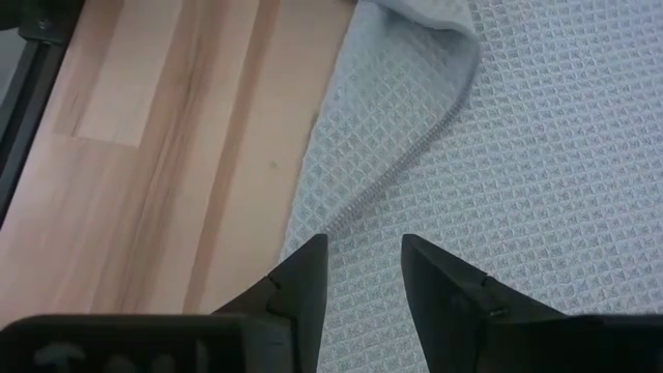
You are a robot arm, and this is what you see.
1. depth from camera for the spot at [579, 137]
about 0.191 m
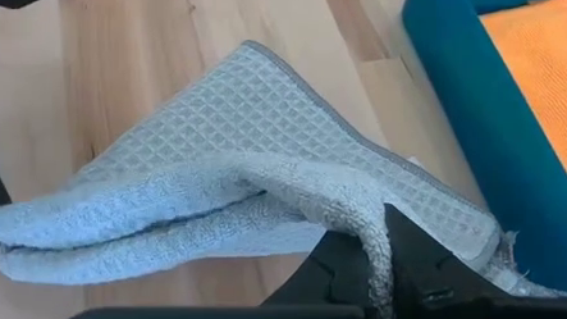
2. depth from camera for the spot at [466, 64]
about 0.237 m
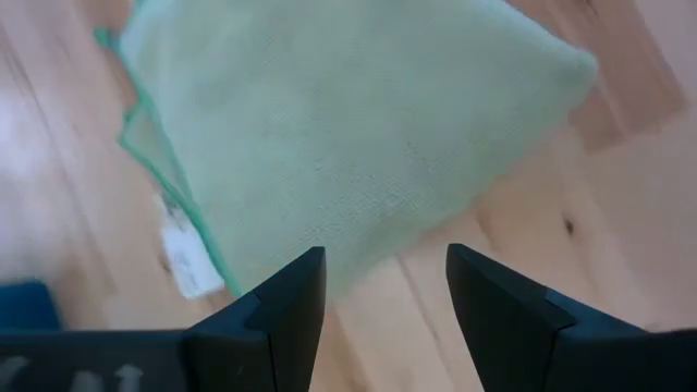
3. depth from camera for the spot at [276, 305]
about 0.067 m
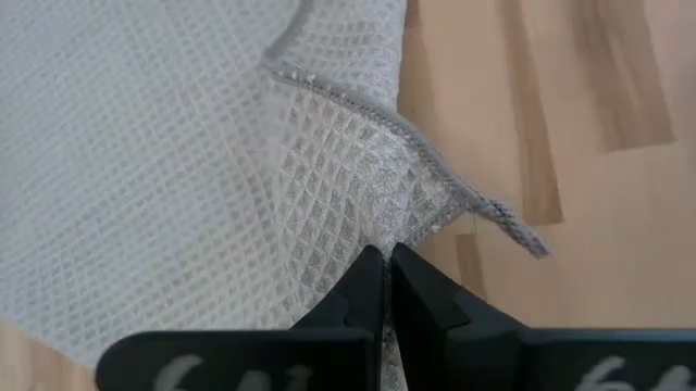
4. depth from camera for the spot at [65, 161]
about 0.205 m
